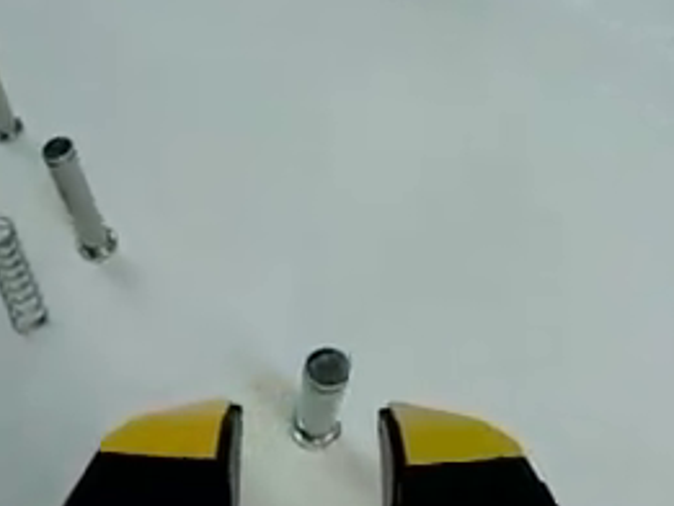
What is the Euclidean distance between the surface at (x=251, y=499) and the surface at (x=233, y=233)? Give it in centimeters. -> around 11.2 centimeters
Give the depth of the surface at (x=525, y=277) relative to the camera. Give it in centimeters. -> around 23.1 centimeters
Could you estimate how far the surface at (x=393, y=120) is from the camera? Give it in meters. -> around 0.289 meters
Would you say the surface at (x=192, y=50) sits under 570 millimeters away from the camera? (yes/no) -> yes
